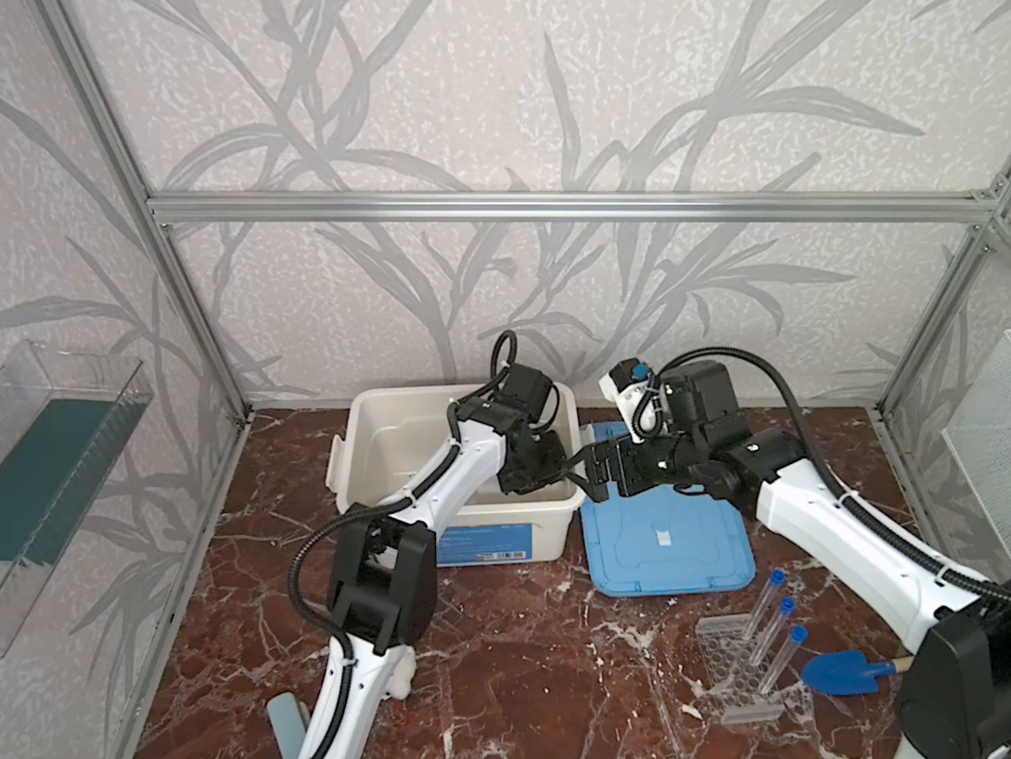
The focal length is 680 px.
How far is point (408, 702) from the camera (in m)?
0.888
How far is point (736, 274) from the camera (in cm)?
108.4
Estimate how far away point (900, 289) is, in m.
1.106
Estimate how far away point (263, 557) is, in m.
1.047
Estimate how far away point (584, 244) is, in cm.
104.4
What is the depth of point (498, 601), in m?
0.987
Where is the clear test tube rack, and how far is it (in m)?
(730, 677), 0.915 m
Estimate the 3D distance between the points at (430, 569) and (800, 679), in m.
0.559
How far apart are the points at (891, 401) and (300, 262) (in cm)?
105.4
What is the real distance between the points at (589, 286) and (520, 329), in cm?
14.1
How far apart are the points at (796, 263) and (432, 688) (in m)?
0.838
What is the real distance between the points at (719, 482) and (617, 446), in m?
0.146
